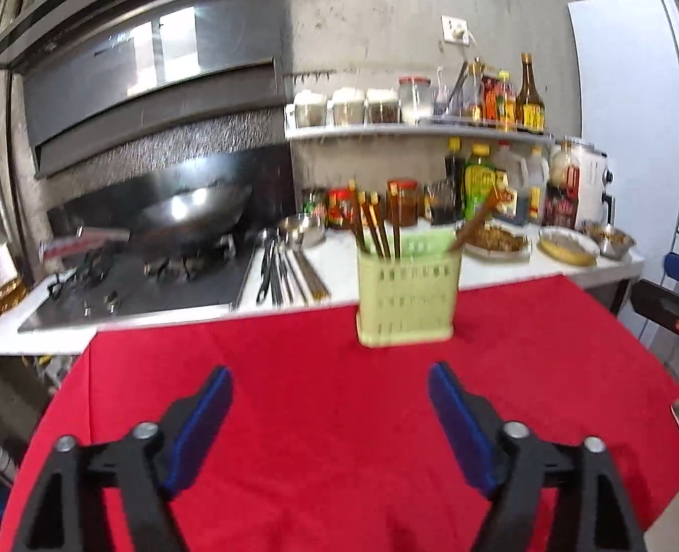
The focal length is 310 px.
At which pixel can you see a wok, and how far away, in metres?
(191, 210), 0.745 metres

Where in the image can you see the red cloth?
(330, 453)

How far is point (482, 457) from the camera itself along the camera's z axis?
0.201 ft

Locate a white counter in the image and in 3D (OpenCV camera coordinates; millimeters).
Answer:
(553,269), at (495, -21, 581)

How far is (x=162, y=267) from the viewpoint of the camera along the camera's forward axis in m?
0.666

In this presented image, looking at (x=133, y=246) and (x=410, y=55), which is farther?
(x=410, y=55)

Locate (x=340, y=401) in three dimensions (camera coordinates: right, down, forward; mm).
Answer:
(2, 145, 334)

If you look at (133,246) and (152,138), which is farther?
(152,138)

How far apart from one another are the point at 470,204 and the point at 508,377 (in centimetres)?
66.6

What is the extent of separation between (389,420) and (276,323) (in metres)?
0.245

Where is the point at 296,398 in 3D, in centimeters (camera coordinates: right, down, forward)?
(-5.1, 14.5, 34.1)

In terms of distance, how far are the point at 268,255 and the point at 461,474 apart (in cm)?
61.6

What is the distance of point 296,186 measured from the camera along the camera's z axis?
2.775 ft

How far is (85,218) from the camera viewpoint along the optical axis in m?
0.762

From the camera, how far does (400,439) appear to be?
0.281m

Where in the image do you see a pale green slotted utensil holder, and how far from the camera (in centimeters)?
[404, 294], 38.5 centimeters

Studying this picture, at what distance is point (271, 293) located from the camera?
569 millimetres

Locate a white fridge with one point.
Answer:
(637, 106)

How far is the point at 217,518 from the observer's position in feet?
0.657

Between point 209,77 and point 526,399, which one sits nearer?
point 526,399

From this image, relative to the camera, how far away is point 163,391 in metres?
0.344

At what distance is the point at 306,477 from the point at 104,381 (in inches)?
13.94
